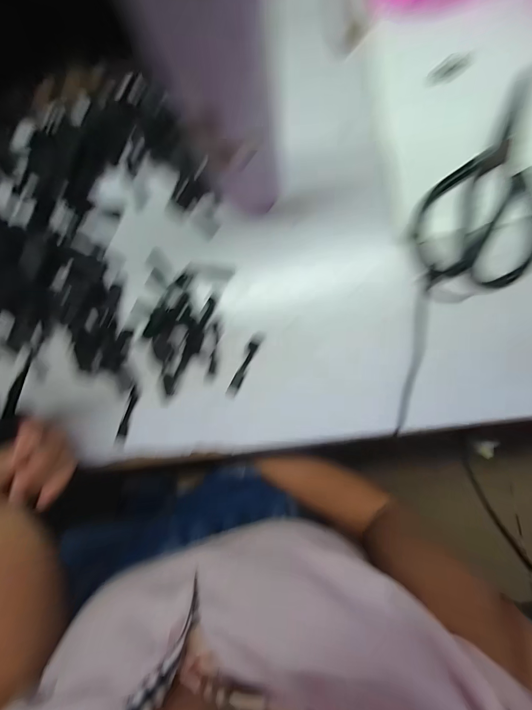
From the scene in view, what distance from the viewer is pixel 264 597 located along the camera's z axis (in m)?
0.205

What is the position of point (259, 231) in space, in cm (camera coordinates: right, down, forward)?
(-0.6, -11.5, 27.7)

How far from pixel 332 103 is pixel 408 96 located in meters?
0.066

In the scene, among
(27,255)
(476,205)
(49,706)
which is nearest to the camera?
(49,706)

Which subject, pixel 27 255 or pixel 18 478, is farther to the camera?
pixel 27 255

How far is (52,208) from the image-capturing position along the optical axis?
28.9 cm

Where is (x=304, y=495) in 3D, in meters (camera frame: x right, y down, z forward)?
(0.049, 0.176, 0.373)

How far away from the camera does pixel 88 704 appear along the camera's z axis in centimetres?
16.5

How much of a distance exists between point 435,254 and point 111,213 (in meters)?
0.299

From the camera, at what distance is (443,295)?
254 millimetres

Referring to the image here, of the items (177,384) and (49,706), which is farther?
(177,384)

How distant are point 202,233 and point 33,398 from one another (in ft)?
0.738

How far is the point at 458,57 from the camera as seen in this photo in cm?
24.8

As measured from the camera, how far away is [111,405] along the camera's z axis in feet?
0.922

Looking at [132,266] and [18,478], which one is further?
[132,266]

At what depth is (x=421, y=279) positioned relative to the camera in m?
0.256

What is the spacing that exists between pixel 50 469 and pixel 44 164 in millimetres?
283

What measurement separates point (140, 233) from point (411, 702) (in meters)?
0.373

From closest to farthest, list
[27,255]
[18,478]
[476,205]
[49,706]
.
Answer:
[49,706] < [18,478] < [476,205] < [27,255]

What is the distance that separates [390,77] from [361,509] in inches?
17.04

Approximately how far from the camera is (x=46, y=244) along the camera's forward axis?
28.7 centimetres

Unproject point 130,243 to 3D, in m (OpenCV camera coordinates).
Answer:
(-0.129, -0.106, 0.283)

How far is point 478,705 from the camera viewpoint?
14.1 centimetres
